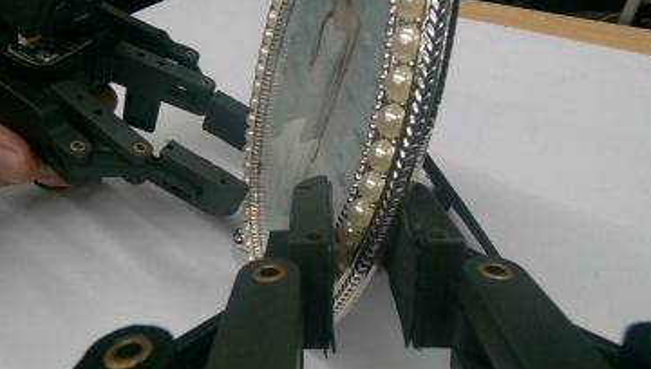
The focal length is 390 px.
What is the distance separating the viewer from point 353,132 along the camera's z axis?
10.2 centimetres

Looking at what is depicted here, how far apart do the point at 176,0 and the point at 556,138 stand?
1.521 ft

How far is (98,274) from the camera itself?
0.699ft

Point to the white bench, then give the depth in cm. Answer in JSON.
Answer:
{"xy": [575, 149], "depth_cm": 24.9}

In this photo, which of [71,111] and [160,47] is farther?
[160,47]

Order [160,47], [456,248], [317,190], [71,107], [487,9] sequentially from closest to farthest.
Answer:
[456,248], [317,190], [71,107], [160,47], [487,9]

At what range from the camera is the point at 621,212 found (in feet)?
0.698

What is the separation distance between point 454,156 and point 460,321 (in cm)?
19.5

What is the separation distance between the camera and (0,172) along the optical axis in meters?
0.173

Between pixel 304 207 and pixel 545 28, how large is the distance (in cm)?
40.7

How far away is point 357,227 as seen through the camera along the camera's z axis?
3.50 inches

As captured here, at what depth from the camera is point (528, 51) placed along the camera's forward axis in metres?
0.335

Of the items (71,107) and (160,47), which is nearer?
(71,107)

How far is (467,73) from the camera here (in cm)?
32.0

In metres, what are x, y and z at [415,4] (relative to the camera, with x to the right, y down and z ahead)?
(0.017, -0.035, 0.077)

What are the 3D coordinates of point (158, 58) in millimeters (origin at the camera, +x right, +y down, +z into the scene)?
(-87, -65, 202)

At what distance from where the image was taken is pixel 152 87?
8.18 inches

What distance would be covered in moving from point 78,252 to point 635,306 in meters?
0.287
